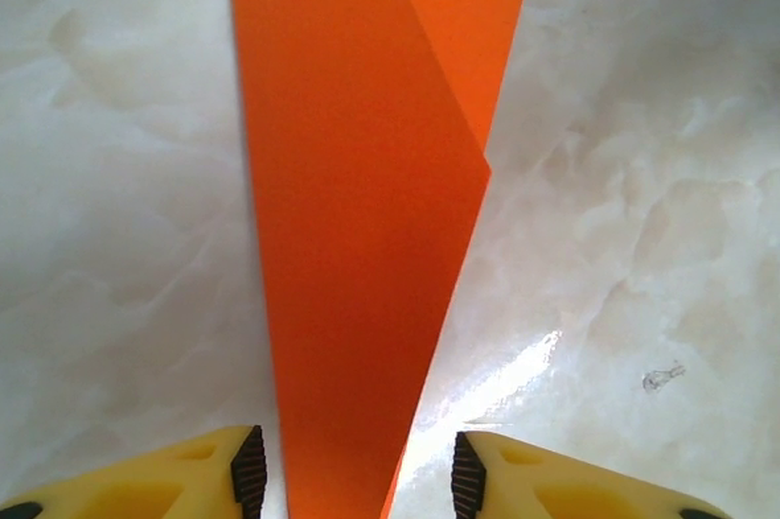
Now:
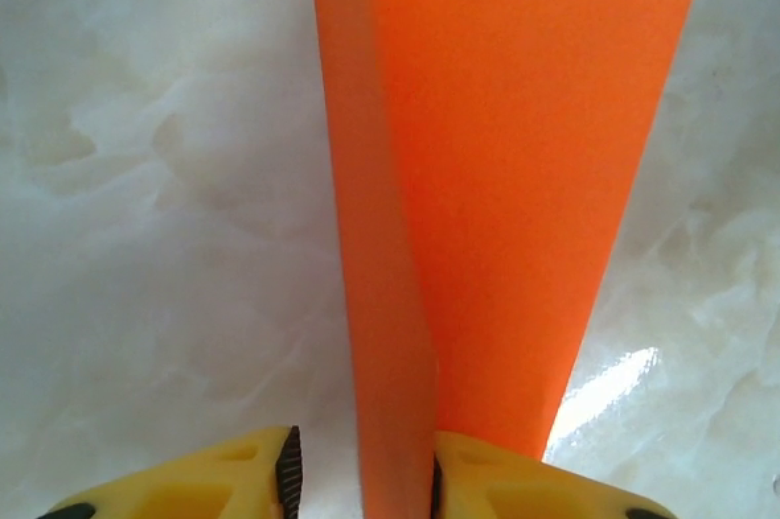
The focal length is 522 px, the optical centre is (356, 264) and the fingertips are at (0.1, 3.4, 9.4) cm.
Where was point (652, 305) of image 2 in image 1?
[537, 217]
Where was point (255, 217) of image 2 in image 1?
[159, 119]
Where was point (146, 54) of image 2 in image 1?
out of view
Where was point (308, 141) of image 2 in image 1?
[212, 46]
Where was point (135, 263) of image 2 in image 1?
[30, 162]
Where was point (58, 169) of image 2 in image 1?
out of view
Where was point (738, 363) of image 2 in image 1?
[611, 272]
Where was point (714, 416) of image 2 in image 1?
[593, 321]
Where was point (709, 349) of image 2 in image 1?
[586, 258]
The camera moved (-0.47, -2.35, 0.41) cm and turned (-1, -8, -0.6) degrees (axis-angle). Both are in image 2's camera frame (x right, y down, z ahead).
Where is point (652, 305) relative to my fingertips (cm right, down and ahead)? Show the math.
Same point in image 1: (537, 217)
Lens distortion: small
Without the rotation = (537, 217) rotated by (1, 8, 0.6) degrees = (624, 207)
Shift in y = 207 − 305 = -98 px
Pixels from centre = 207 − 264 = -57 px
Depth = (focal length × move down − pixels from centre × move ahead) / shift = (522 × (-2.35) − (-57) × 0.41) / (-98) = (-1226.7 − (-23.37)) / (-98) = -1203.33 / (-98) = 12.3 cm
Right of the camera = (x − centre x) × depth / focal length = (652 − 356) × 12.3 / 522 = 7.0 cm
Down from the camera = (y − centre y) × depth / focal length = (305 − 264) × 12.3 / 522 = 1.0 cm
From the fingertips = (right, down, depth) − fingertips = (7.0, 1.0, 12.3) − (0.1, 3.4, 9.4) = (6.9, -2.4, 2.9) cm
If I closed now, would that point be between the fingertips? no
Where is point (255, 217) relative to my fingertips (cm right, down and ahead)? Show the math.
Same point in image 1: (159, 119)
Lens distortion: small
Without the rotation = (159, 119) rotated by (1, 8, 0.6) degrees = (239, 114)
Shift in y = 114 − 217 = -103 px
Pixels from centre = 114 − 264 = -150 px
Depth = (focal length × move down − pixels from centre × move ahead) / shift = (522 × (-2.35) − (-150) × 0.41) / (-103) = (-1226.7 − (-61.5)) / (-103) = -1165.2 / (-103) = 11.3 cm
Right of the camera = (x − centre x) × depth / focal length = (255 − 356) × 11.3 / 522 = -2.2 cm
Down from the camera = (y − centre y) × depth / focal length = (217 − 264) × 11.3 / 522 = -1.0 cm
From the fingertips = (right, down, depth) − fingertips = (-2.2, -1.0, 11.3) − (0.1, 3.4, 9.4) = (-2.3, -4.4, 1.9) cm
If I closed now, would that point be between the fingertips? no
